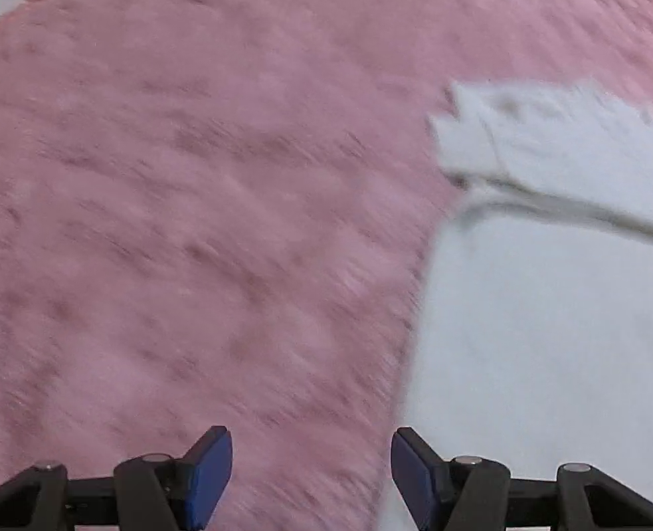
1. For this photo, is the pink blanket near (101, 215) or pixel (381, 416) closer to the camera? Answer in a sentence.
In the depth comparison of the pink blanket near (101, 215) and pixel (381, 416), the closer one is pixel (381, 416).
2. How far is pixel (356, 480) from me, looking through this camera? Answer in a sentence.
From the lens, pixel (356, 480) is about 0.245 metres away.
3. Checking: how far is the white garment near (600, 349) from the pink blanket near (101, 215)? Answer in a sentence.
The pink blanket near (101, 215) lies at a distance from the white garment near (600, 349) of about 0.394 metres.
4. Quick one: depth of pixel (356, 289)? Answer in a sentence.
The distance from the camera to pixel (356, 289) is 0.327 metres.
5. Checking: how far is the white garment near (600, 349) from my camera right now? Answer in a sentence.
The depth at the white garment near (600, 349) is 0.299 metres.
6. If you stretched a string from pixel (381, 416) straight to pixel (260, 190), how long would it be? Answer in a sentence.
The 3D distance between pixel (381, 416) and pixel (260, 190) comes to 0.217 metres.
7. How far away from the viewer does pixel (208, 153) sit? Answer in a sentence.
The z-distance from the camera to pixel (208, 153) is 0.446 metres.
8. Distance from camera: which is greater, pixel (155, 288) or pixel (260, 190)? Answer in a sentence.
Of pixel (155, 288) and pixel (260, 190), the one farther from the camera is pixel (260, 190).
